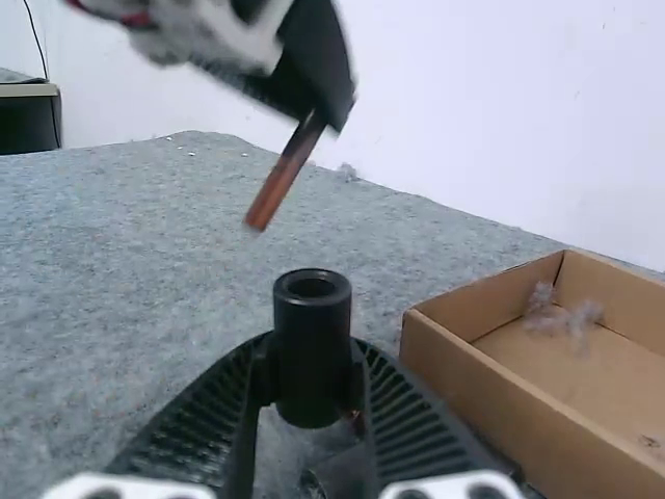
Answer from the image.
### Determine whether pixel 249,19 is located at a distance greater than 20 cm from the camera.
Nope

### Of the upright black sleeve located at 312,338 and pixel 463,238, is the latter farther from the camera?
Yep

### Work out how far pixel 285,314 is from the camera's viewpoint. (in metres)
Its depth is about 0.112 m.

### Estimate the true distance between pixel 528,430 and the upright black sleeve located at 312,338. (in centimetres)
About 12.1 cm.

